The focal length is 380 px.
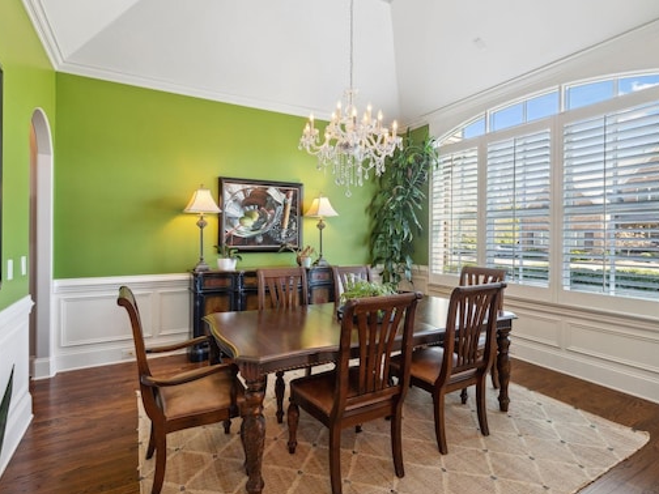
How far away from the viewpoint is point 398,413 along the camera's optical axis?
2.17 meters

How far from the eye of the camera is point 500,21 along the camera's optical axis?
3.65m

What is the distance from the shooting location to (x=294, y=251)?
4958 millimetres

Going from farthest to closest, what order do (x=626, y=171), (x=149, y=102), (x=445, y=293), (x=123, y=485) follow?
(x=445, y=293) > (x=149, y=102) > (x=626, y=171) > (x=123, y=485)

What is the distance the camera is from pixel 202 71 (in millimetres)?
4197

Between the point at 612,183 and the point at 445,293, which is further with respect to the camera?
the point at 445,293

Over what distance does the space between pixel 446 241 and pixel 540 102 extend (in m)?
1.91

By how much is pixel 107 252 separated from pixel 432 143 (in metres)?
4.10

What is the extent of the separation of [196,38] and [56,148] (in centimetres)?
178

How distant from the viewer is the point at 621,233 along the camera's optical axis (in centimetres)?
328

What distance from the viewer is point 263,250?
477 centimetres

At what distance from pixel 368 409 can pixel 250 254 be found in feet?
9.82

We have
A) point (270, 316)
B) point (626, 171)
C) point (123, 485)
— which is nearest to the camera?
point (123, 485)

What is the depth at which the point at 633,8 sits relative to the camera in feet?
9.98

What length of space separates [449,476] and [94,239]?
3.81 m

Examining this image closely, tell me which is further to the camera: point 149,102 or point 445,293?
point 445,293

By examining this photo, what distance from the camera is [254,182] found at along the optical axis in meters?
4.66

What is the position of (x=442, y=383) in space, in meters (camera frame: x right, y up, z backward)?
(0.69, -0.83, -2.34)

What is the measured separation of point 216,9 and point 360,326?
11.5ft

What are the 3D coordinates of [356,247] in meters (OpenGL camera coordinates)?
(0.39, -0.01, -5.52)

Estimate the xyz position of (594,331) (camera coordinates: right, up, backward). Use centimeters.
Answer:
(244, -77, -352)

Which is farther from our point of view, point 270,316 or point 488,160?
point 488,160

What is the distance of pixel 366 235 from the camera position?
221 inches
